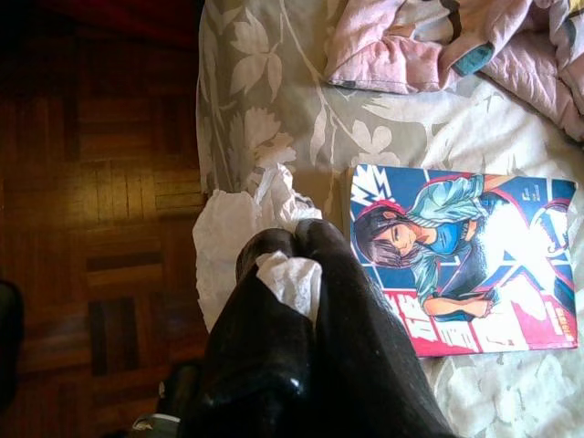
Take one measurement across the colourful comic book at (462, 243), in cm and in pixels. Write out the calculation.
Actual span ≈ 15.2 cm
Endpoints: (461, 172), (464, 353)
Span in the image = √((464 − 461)² + (353 − 172)²) = 181 px
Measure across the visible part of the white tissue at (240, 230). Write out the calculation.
Actual span ≈ 4.7 cm
Endpoints: (196, 277), (292, 178)
Span in the image = √((292 − 196)² + (277 − 178)²) = 138 px
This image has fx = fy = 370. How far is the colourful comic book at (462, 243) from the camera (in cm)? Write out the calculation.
Depth = focal length × actual span ÷ span in the image = 370 × 15.2 ÷ 181 = 31.1 cm
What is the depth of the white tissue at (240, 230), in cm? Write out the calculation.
Depth = focal length × actual span ÷ span in the image = 370 × 4.7 ÷ 138 = 12.6 cm
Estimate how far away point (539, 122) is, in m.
0.36
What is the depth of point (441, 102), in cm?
33.5
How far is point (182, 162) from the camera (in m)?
0.77
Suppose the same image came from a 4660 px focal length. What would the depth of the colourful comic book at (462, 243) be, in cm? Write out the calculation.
Depth = focal length × actual span ÷ span in the image = 4660 × 15.2 ÷ 181 = 391.3 cm
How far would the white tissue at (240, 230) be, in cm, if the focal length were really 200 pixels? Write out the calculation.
Depth = focal length × actual span ÷ span in the image = 200 × 4.7 ÷ 138 = 6.8 cm
